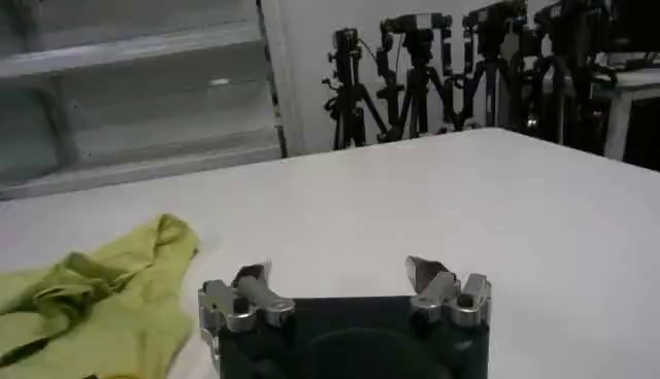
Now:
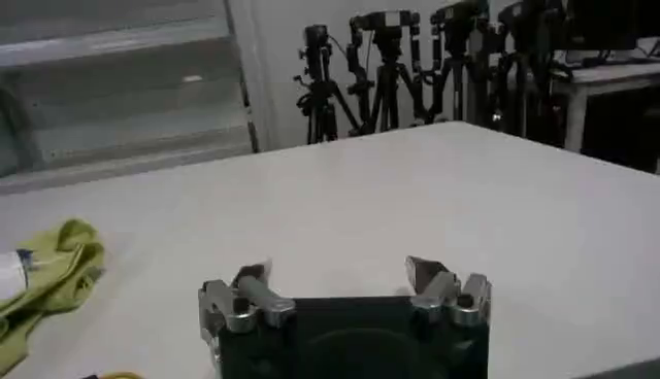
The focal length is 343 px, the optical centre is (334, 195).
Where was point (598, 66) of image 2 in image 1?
[644, 69]
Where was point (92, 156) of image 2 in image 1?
[126, 156]
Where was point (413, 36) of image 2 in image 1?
[444, 39]
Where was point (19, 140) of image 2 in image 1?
[60, 139]
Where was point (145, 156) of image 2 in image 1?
[176, 157]
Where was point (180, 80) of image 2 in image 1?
[209, 84]
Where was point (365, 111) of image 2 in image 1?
[394, 115]
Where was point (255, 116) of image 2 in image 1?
[284, 120]
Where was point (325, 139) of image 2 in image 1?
[352, 143]
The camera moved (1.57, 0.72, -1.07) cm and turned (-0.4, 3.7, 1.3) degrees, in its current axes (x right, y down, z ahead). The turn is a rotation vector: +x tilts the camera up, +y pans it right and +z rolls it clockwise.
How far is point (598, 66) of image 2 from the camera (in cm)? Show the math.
In image 1: (644, 69)
Lens distortion: small
Corrected for the turn = (644, 69) rotated by (0.4, -3.7, -1.3) degrees = (604, 67)
Parallax in x = 604 - 598 = 6 px, too small to triangulate
Estimated depth: about 140.4 cm
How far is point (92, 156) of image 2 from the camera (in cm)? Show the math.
In image 1: (126, 156)
Lens distortion: small
Corrected for the turn = (126, 156) rotated by (0.4, -3.7, -1.3) degrees = (93, 157)
Parallax in x = 93 - 92 = 1 px, too small to triangulate
Estimated depth: about 126.2 cm
